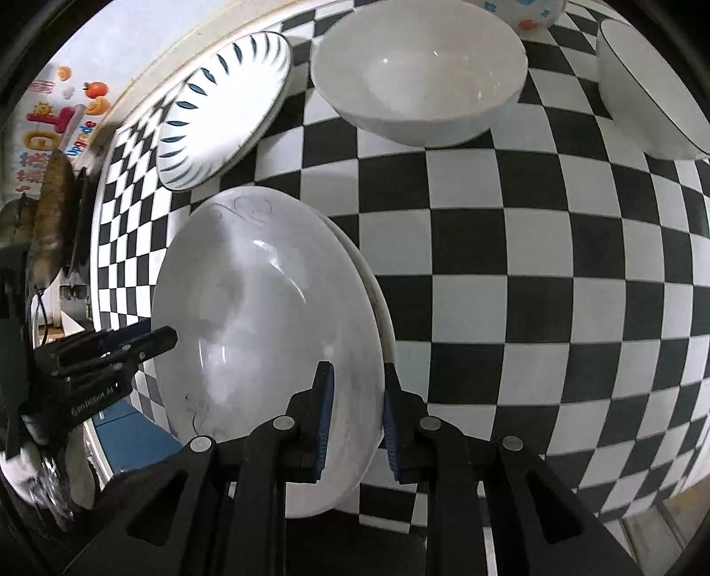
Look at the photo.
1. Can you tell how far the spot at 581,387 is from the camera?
Approximately 13.0 cm
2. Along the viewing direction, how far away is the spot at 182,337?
Approximately 19.5 cm
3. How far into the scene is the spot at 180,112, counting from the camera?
Approximately 22.2 cm
